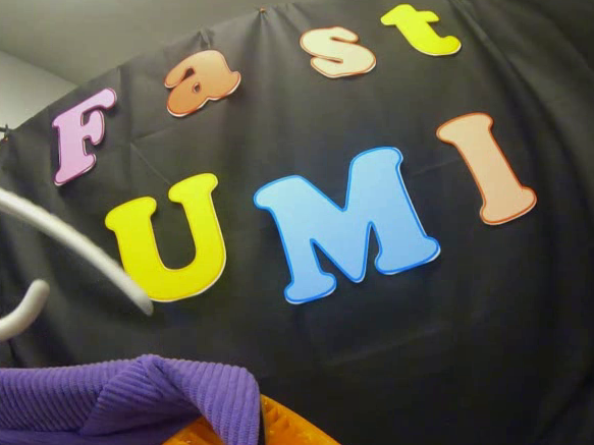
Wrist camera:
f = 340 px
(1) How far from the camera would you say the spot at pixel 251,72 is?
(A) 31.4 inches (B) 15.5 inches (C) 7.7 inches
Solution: (A)
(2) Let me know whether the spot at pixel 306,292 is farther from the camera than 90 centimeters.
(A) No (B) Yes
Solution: (A)
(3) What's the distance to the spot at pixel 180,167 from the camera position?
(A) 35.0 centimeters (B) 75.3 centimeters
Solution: (B)
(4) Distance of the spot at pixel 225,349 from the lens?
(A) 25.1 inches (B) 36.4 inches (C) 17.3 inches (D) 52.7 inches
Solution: (A)
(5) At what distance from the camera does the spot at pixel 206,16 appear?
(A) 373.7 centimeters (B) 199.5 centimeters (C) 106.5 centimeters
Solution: (B)
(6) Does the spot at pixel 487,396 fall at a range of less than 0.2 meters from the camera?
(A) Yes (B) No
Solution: (B)
